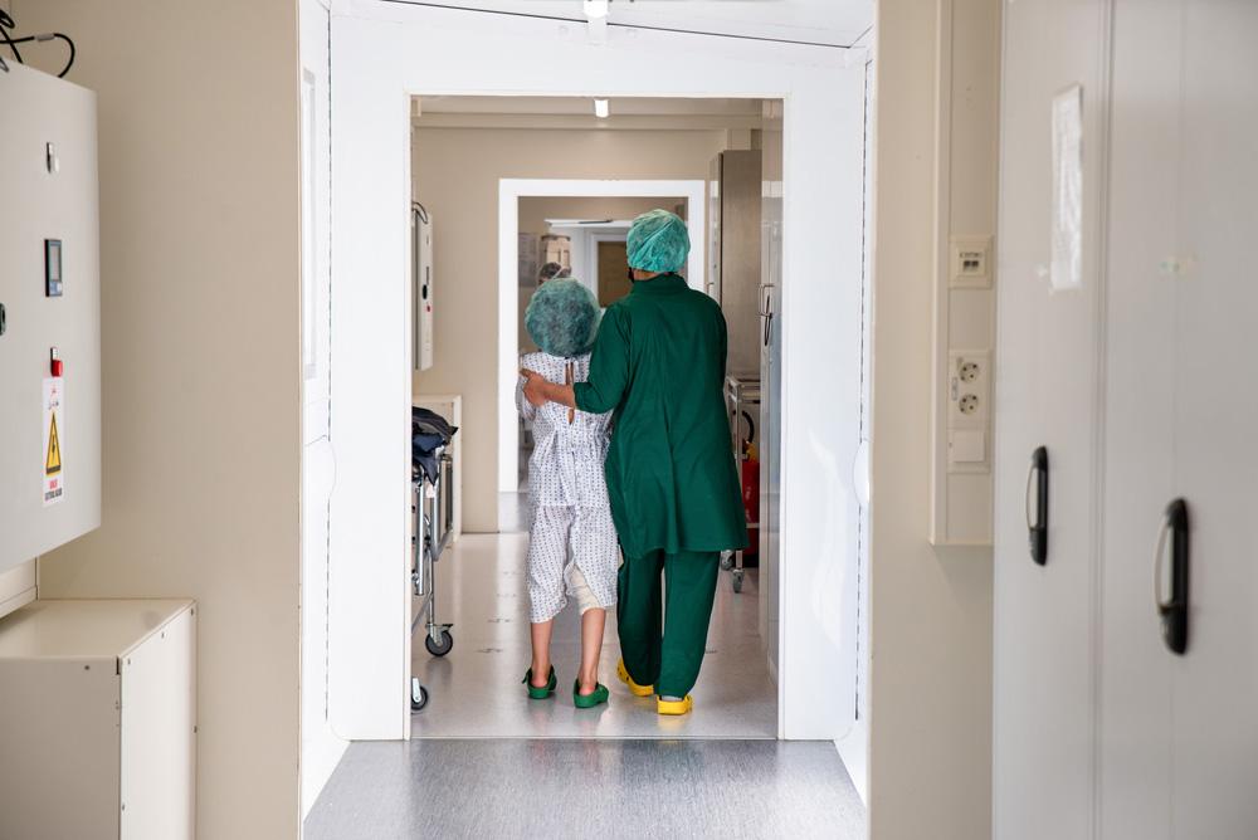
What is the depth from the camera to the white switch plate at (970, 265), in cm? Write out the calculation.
Edges: (970, 235), (970, 288)
Real span across the view ≈ 10.8 cm
Apparent span = 288 − 235 = 53 px
Focal length ≈ 1350 px
Depth = focal length × real span / apparent span = 1350 × 10.8 / 53 = 275.1 cm
